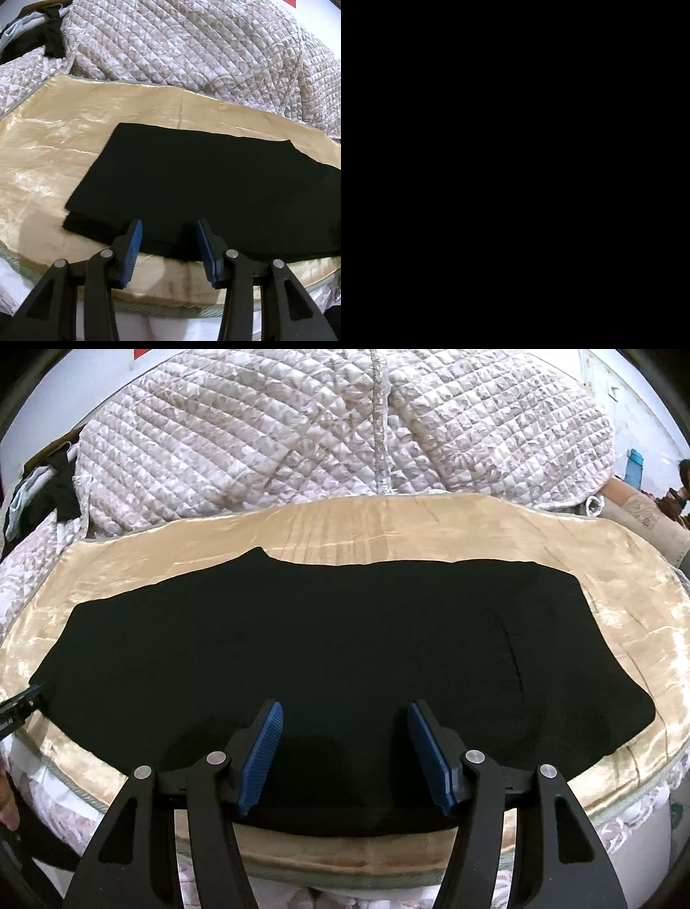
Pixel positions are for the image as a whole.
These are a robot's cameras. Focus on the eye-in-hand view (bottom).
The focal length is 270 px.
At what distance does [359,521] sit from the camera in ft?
1.03

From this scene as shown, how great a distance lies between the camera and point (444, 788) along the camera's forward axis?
0.06 m

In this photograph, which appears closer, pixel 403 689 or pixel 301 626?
pixel 403 689

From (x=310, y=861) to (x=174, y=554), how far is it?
396mm

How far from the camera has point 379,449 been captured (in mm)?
388

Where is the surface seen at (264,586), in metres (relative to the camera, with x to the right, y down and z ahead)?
(-0.064, -0.042, 0.207)

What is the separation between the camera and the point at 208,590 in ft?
0.70

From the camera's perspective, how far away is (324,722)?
4.82 inches

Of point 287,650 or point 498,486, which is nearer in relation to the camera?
point 287,650

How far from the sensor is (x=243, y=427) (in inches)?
13.68

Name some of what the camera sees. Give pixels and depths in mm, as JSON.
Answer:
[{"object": "gold cloth", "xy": [431, 530], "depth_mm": 289}, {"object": "pants", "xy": [345, 642], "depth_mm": 155}, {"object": "quilted blanket", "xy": [345, 427], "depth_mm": 357}]

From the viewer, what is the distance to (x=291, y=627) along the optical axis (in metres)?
0.17

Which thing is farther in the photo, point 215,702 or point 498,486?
point 498,486

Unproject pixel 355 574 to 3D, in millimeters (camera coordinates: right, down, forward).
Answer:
(10, -50, 203)

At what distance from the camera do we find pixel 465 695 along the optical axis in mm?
119

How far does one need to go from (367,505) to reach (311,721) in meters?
0.33

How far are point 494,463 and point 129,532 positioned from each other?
0.81 meters

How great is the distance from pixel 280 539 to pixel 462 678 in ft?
0.87
